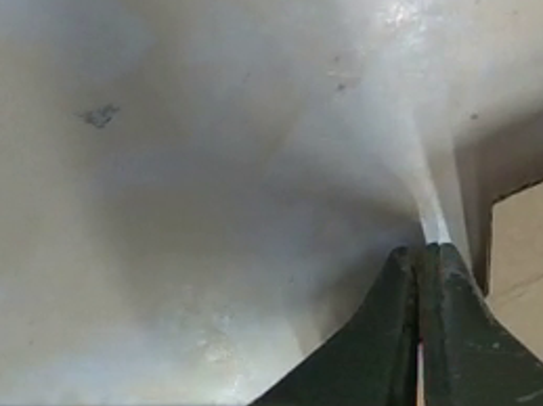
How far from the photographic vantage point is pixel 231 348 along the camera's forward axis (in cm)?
14.8

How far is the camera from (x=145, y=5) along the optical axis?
111 millimetres

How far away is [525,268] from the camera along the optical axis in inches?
6.07

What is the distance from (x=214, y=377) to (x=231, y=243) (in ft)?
0.09

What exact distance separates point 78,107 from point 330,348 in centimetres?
4.3

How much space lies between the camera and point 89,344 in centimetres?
13.8

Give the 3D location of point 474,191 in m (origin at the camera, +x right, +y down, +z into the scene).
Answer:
(0.034, -0.002, 0.147)

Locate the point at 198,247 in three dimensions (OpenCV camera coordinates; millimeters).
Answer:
(-10, 6, 134)

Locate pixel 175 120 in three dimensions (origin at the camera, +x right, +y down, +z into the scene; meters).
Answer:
(-0.012, -0.011, 0.121)

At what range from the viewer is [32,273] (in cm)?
12.7

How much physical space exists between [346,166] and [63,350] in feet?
0.16

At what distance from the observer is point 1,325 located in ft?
0.43

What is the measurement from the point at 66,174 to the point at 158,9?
0.03 metres

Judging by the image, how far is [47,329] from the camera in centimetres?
13.3

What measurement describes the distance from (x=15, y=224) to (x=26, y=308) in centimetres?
1.4

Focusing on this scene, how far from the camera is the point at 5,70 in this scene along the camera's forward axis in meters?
0.11

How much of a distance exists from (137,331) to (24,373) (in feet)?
0.05

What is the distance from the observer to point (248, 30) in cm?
11.7
